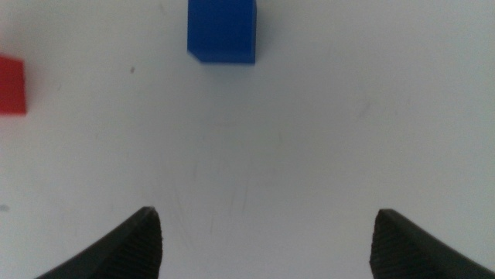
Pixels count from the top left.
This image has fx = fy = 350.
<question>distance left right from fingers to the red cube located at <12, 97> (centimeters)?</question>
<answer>left by 20.9 centimeters</answer>
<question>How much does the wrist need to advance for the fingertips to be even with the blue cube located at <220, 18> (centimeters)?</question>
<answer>~16.5 centimeters</answer>
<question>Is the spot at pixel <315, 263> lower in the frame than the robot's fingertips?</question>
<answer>yes</answer>
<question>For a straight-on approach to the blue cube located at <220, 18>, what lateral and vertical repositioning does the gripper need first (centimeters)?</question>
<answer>left by 2.7 centimeters / up by 6.4 centimeters</answer>
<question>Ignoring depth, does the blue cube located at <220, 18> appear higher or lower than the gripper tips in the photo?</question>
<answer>higher</answer>
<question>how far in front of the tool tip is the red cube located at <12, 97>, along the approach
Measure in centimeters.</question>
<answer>~19.4 centimeters</answer>
